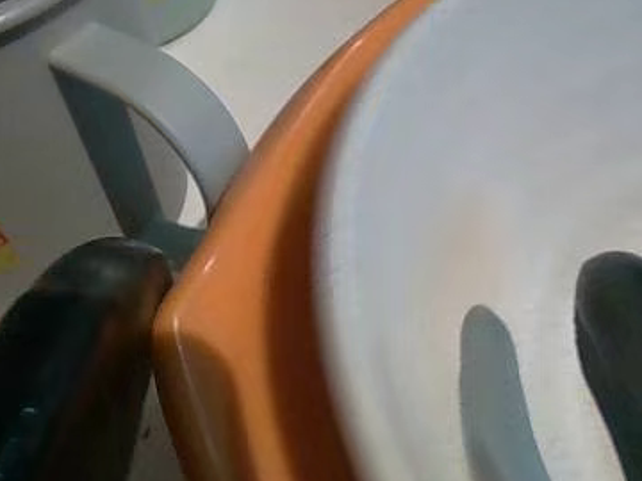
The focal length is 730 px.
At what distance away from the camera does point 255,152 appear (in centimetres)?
11.6

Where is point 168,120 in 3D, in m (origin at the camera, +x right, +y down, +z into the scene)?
(-0.027, -0.021, 0.125)

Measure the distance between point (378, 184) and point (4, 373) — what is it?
5.5 centimetres

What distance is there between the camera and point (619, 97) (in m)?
0.138

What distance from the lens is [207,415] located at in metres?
0.089

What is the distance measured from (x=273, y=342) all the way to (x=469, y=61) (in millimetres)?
58

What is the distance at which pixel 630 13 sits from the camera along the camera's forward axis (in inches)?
5.19

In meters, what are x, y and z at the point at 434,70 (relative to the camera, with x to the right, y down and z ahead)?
(0.018, -0.027, 0.112)

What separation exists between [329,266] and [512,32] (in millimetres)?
60

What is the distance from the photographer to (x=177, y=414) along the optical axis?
9.0 centimetres

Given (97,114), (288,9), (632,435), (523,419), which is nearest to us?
(632,435)

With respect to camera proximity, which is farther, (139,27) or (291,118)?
(139,27)

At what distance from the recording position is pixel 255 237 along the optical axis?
0.336 feet

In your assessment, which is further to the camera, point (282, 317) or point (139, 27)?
point (139, 27)

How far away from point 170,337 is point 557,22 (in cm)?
8.7

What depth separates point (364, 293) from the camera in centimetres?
9.1

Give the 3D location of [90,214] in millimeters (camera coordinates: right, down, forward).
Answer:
(-53, -6, 166)

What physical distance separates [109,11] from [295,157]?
6.2 centimetres

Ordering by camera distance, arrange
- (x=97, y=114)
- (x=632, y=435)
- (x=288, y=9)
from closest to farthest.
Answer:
(x=632, y=435), (x=97, y=114), (x=288, y=9)

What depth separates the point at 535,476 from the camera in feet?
0.362

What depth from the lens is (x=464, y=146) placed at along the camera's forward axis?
0.121 m

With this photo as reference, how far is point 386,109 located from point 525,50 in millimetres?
38
